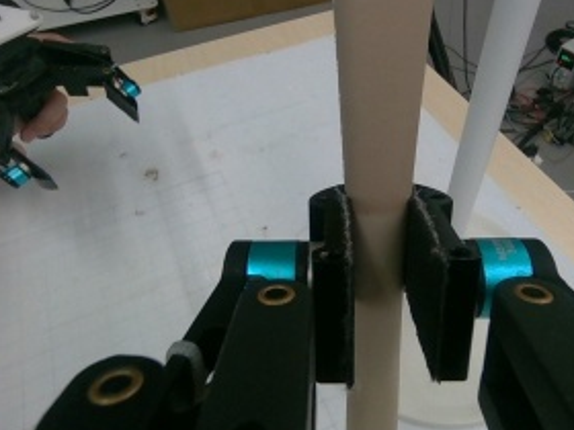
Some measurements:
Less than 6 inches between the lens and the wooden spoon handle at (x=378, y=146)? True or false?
true

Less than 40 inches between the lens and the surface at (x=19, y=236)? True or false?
true

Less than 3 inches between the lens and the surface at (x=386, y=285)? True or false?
false

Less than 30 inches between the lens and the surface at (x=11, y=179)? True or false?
true

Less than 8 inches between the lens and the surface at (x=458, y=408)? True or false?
false

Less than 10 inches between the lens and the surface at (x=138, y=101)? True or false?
false

